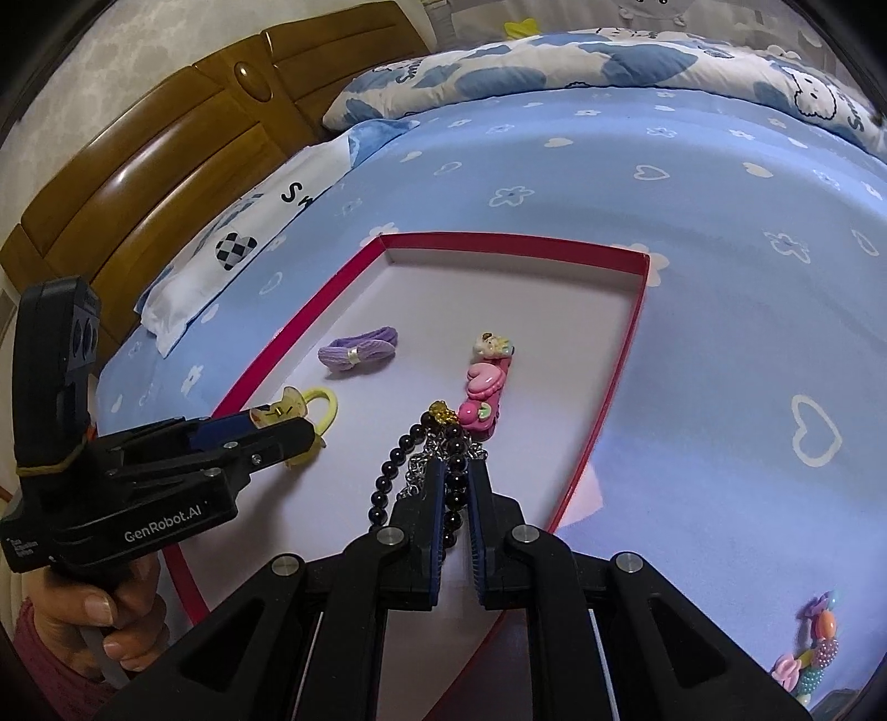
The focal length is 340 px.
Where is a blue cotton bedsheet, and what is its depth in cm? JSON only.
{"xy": [737, 459], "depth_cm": 10.2}
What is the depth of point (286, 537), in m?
0.150
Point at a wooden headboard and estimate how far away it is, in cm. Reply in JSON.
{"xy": [250, 126], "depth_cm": 64.8}
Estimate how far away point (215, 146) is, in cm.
59.6
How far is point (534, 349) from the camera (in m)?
0.172
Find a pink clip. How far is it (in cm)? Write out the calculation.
Position in the image: (478, 414)
Edge pixels: (468, 381), (502, 390)
Apparent size = sqrt((502 - 468)^2 + (390 - 381)^2) = 35 px
True size: about 1.6 cm
Depth = focal length * true size / apparent size = 340 * 1.6 / 35 = 15.5 cm
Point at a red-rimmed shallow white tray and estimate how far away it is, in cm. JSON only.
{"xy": [568, 301], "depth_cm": 18.3}
